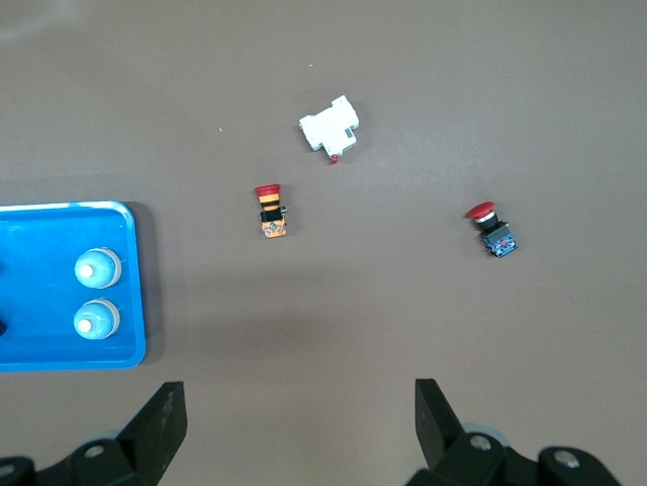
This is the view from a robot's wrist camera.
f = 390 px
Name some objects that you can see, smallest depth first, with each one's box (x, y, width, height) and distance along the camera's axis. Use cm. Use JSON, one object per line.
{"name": "white plastic part", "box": [299, 95, 60, 63], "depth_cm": 55.4}
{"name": "blue bottle", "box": [75, 248, 46, 41], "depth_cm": 58.5}
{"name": "blue bottle", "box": [74, 299, 46, 41], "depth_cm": 59.6}
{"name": "blue tray", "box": [0, 201, 146, 171], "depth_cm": 63.7}

